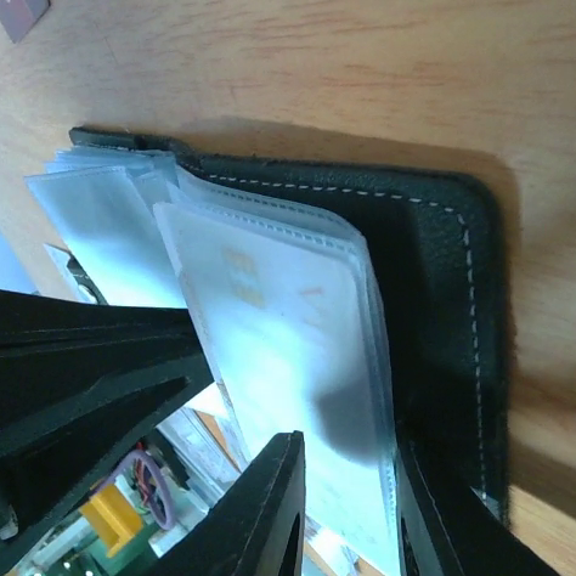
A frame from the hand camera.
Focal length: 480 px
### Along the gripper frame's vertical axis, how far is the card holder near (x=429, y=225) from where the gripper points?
Up 52 millimeters

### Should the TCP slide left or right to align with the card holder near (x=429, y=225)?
Right

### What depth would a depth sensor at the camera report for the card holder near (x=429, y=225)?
64 millimeters

